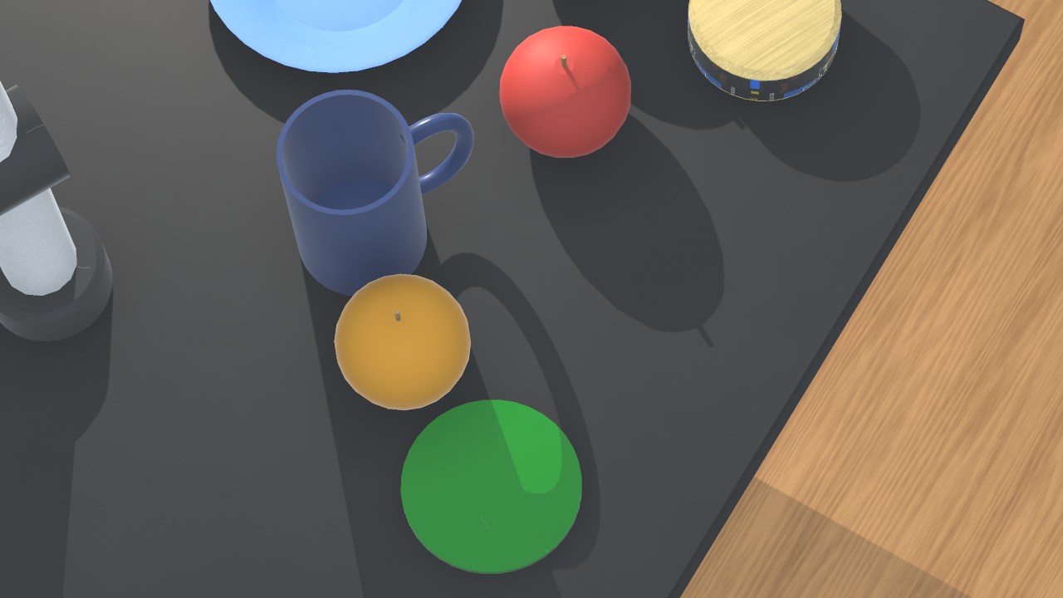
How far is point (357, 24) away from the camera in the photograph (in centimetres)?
178.6

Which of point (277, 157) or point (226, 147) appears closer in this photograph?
point (277, 157)

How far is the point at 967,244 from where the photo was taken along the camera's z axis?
2.431 meters

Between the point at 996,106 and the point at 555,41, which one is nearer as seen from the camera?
the point at 555,41

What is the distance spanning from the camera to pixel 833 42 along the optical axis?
1.743 meters

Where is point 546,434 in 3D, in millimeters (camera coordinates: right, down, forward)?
(8, 73, 1691)

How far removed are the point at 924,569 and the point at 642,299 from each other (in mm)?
684

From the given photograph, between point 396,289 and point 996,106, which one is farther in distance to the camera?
point 996,106

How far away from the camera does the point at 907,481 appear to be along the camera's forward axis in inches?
92.96

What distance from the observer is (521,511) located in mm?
1675

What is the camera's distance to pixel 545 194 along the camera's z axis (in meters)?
1.748

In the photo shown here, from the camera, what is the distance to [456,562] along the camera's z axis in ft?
5.465

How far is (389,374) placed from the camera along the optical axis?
1651mm

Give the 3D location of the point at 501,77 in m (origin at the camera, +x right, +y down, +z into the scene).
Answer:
(-0.017, -0.121, 1.731)

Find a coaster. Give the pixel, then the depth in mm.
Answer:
(491,487), 1681 mm

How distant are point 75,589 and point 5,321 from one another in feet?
0.502

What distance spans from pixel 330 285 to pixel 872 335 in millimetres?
777

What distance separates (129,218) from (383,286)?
0.564 ft
